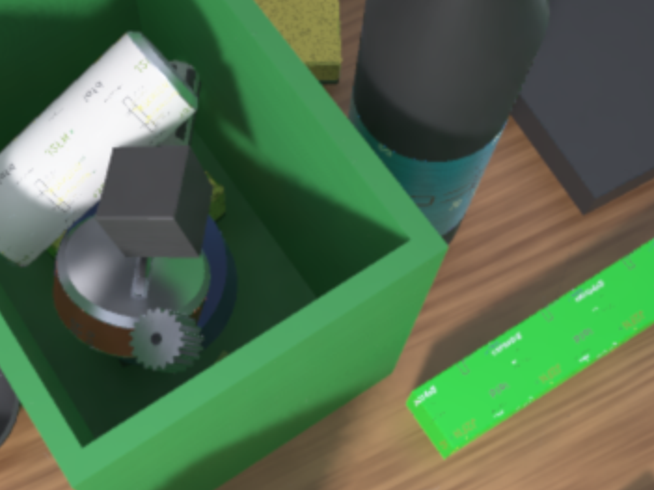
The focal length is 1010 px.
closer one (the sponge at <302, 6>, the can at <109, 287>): the can
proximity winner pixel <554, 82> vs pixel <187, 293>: pixel <187, 293>
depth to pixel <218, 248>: 59.1cm
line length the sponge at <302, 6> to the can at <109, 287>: 30.6cm
